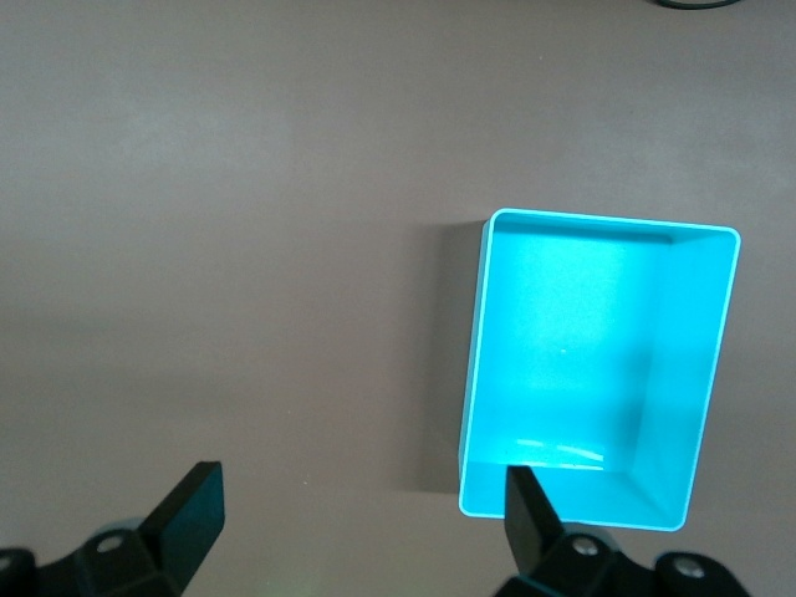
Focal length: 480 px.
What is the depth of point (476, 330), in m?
0.506
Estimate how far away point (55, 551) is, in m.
0.629
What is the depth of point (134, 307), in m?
0.572
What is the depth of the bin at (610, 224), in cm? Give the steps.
Actual span ≈ 24.5 cm
Edge pixels: (469, 359), (713, 383)
Span in the image = √((713 - 469)² + (383 - 359)²) = 245 px
Distance = focal length × actual span / span in the image = 480 × 24.5 / 245 = 48.0 cm
